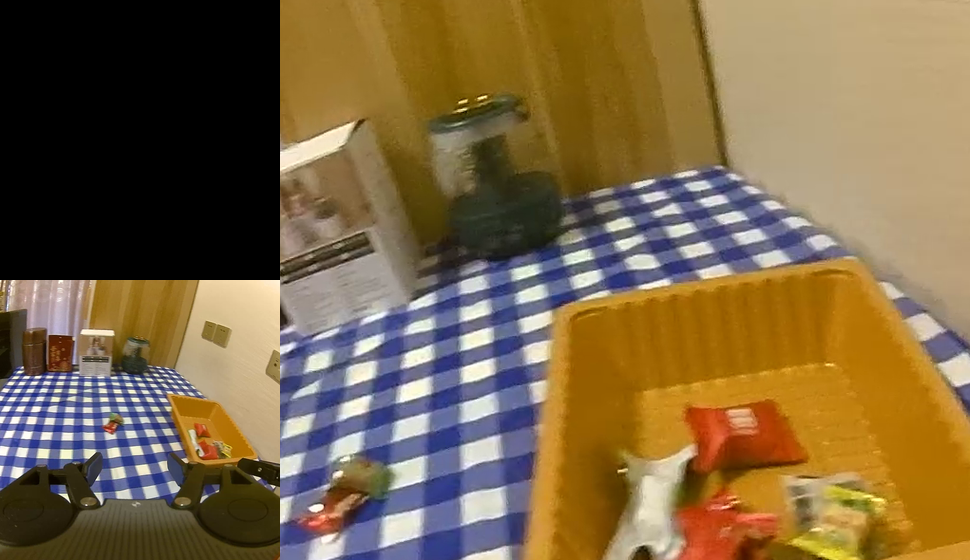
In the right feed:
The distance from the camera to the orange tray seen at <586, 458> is 373 millimeters.
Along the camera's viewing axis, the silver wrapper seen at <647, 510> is 353 millimeters out.
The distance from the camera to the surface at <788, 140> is 710 millimeters.
